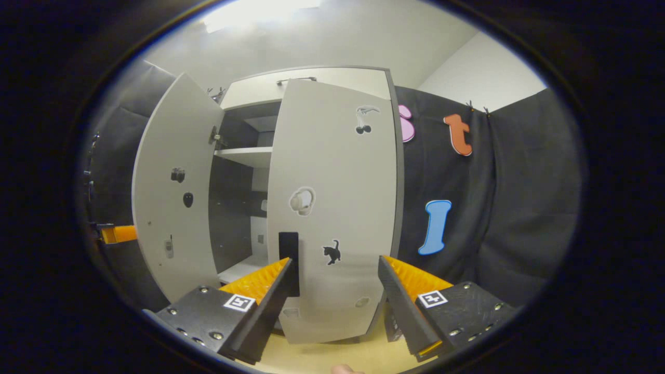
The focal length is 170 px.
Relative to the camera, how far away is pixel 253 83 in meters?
0.40

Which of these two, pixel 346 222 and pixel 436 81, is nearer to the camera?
pixel 346 222

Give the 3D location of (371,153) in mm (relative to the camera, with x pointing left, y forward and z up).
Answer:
(-83, 341, 90)

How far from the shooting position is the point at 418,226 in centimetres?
70.3

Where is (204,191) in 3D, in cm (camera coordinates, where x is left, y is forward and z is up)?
(36.1, 37.3, -0.3)

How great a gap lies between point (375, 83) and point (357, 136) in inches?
9.27

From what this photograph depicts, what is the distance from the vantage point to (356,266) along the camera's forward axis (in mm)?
330

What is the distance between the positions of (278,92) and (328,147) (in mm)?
281

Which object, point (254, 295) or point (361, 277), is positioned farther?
point (361, 277)

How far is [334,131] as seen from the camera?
12.47 inches

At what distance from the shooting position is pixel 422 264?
0.71 metres

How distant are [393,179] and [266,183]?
0.52m

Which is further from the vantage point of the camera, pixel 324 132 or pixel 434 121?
pixel 434 121

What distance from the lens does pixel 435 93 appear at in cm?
139.4

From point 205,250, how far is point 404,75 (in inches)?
101.72

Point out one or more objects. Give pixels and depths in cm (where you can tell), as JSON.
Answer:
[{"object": "plain white ceiling", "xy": [322, 36]}, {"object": "grey cabinet", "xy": [311, 208], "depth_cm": 30.5}, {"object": "pale wooden table", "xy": [333, 352]}]

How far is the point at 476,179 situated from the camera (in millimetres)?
657

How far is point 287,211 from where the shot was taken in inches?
11.47
